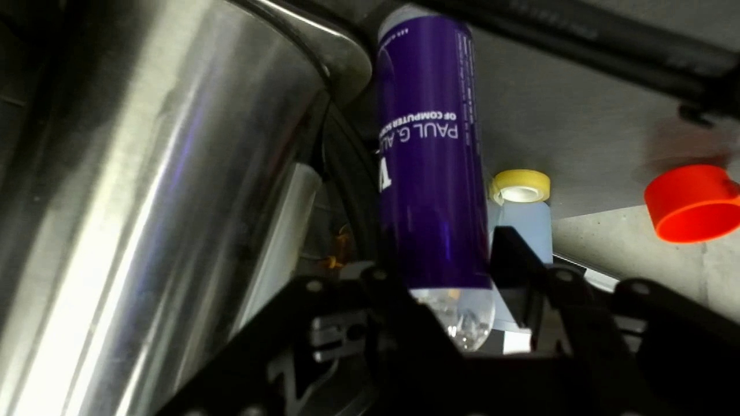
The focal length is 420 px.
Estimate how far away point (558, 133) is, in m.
0.290
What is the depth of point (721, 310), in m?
1.035
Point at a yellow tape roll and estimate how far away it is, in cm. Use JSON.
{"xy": [522, 185], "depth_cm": 34.7}
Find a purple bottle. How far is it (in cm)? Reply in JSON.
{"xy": [428, 144], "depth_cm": 16.3}
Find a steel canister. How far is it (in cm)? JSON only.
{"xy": [144, 174], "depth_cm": 18.6}
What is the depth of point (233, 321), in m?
0.189
